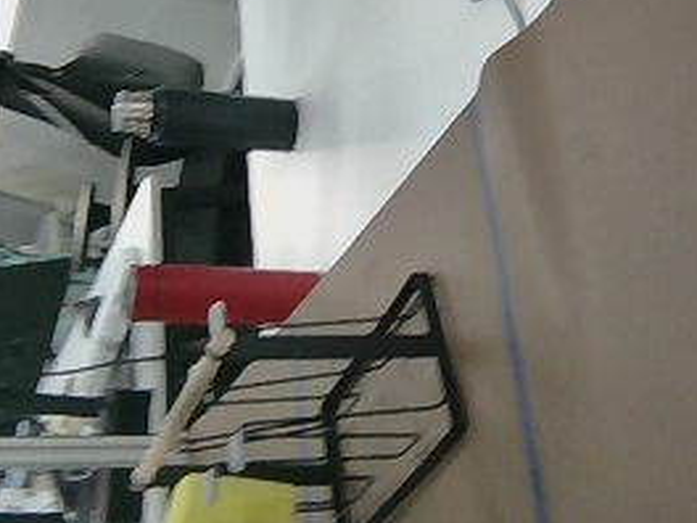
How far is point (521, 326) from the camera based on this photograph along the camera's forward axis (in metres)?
0.91

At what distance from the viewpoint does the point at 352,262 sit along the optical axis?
1305 millimetres

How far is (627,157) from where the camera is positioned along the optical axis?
2.515 ft

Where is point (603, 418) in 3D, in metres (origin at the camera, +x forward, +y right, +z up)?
(0.800, 0.166, -0.102)

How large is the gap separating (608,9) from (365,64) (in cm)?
65.1

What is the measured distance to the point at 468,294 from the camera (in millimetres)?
1011

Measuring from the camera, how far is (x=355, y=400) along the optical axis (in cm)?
124.2

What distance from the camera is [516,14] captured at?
3.446ft

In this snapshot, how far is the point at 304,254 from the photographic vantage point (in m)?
1.62

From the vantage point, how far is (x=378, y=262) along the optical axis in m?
1.22

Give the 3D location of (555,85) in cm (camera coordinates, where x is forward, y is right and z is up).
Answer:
(86.0, 14.8, 12.5)

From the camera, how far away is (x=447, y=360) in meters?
1.04

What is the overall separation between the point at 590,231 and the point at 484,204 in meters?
0.17

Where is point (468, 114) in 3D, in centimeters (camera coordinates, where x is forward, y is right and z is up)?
(101.0, 10.0, 12.3)
